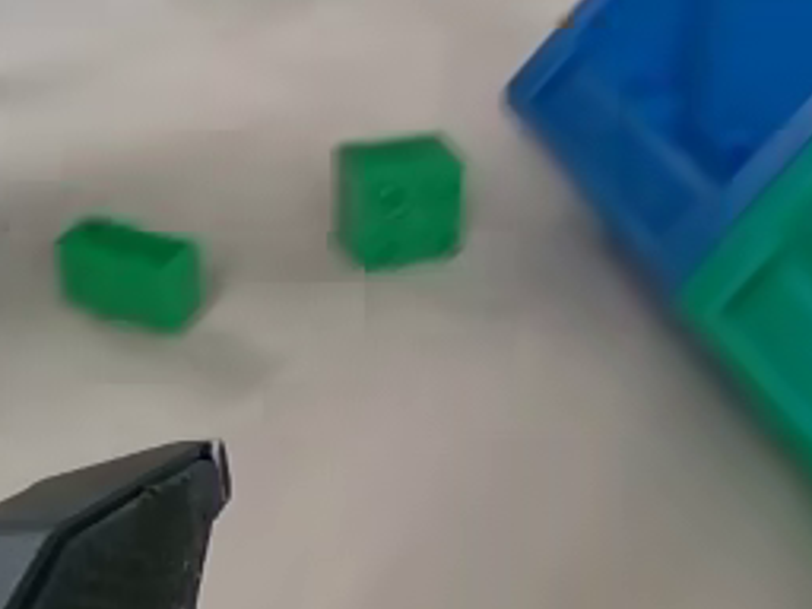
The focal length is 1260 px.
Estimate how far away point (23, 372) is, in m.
0.297
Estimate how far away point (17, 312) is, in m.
0.317
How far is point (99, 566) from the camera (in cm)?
7.7
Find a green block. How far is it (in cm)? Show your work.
Pixel: (398, 185)
Edge pixels: (337, 201), (461, 201)
Span in the image = 461 - 337 = 124 px
Actual span ≈ 3.4 cm
Distance from the camera = focal length * actual span / span in the image = 1260 * 3.4 / 124 = 34.5 cm
